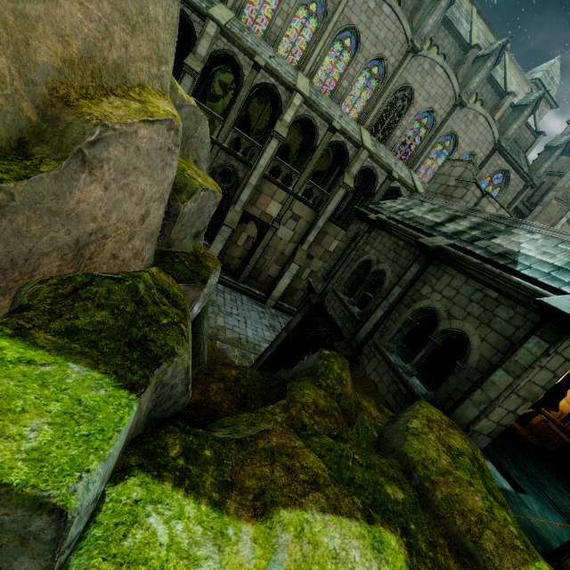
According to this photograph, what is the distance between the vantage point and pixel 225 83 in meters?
31.2

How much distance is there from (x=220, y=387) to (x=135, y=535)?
150 inches

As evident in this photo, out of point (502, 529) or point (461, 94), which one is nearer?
point (502, 529)

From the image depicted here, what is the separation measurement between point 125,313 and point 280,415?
8.94 ft

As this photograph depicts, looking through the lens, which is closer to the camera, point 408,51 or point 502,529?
point 502,529

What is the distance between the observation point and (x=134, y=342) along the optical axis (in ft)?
6.59

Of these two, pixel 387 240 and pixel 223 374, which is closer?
pixel 223 374

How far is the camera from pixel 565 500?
30.5 feet

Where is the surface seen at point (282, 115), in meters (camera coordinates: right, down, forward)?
(-0.15, -11.12, 18.67)

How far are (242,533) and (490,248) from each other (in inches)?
340

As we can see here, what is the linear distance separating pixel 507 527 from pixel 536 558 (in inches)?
13.2

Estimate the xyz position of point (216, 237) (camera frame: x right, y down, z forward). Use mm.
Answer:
(-4867, -3404, 20359)

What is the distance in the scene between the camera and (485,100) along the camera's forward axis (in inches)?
1077

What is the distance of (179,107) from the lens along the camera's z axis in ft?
15.5

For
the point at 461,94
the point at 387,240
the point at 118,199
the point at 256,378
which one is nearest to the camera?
the point at 118,199

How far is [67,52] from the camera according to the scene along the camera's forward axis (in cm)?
271

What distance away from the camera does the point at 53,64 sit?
2.63m

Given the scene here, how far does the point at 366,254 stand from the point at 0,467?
452 inches

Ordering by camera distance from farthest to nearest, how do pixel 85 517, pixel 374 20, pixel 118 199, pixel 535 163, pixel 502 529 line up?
pixel 535 163
pixel 374 20
pixel 502 529
pixel 118 199
pixel 85 517

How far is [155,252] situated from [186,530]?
3780 mm

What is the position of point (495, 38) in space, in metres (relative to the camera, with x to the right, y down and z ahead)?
(21.64, -25.30, 29.28)

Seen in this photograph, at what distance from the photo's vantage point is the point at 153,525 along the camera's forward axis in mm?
1529

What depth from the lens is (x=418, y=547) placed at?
10.3ft
